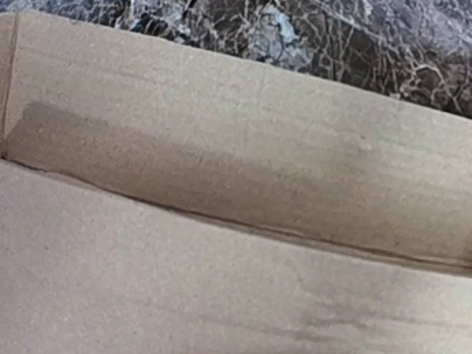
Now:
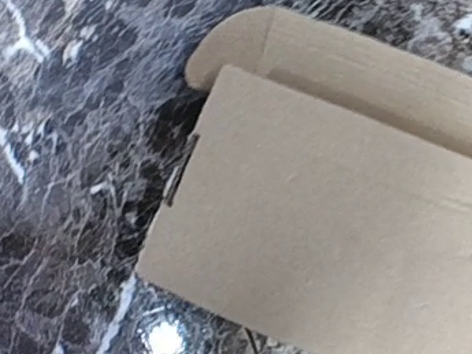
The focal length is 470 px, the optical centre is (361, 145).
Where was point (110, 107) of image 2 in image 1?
out of view
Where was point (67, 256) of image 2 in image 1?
out of view
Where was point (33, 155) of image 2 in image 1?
out of view
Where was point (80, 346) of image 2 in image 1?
out of view
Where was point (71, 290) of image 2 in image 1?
out of view
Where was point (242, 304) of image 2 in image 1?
out of view
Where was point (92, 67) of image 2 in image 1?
out of view
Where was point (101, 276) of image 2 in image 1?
out of view
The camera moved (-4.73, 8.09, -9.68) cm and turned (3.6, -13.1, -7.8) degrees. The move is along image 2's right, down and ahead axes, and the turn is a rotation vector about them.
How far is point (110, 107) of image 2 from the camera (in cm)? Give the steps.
Match in image 1: out of view, so can't triangulate
Depth ≈ 22.8 cm
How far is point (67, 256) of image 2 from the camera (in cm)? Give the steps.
Match in image 1: out of view, so can't triangulate
Depth ≈ 21.1 cm
